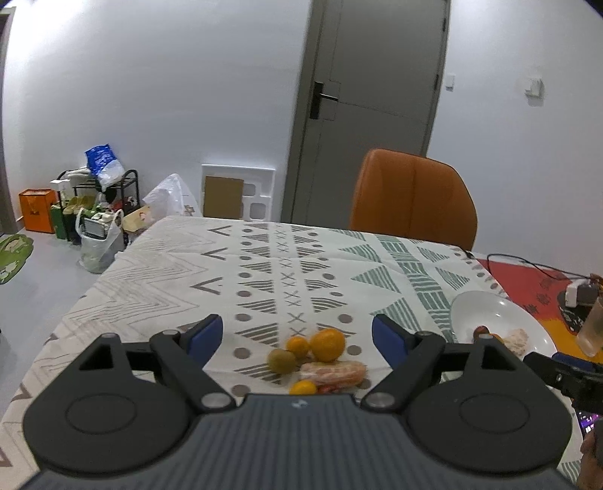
Question: Which would the camera see as farther away: the green-brown fruit near (281,361) or the point at (410,69)?
Answer: The point at (410,69) is the farther one.

Question: Is the rack near (135,179) farther from the camera than the orange chair near (413,197)?
Answer: yes

Question: How far away from the viewer does the peeled citrus segment near (332,372) sit? (Unit: millimetres)
Answer: 251 mm or so.

Question: the depth at the point at (401,324)? (Unit: millimetres)
Answer: It's roughly 344 mm from the lens.

Question: How far does the camera sit from the point at (340,388)? (Unit: millimetres)
Answer: Estimated at 250 mm.

Question: farther from camera: the point at (312,58) than the white plate near (486,307)?
Answer: yes

Question: Distance of the point at (70,242) from the lens? (Unit: millimetres)
Answer: 1531 mm, roughly.

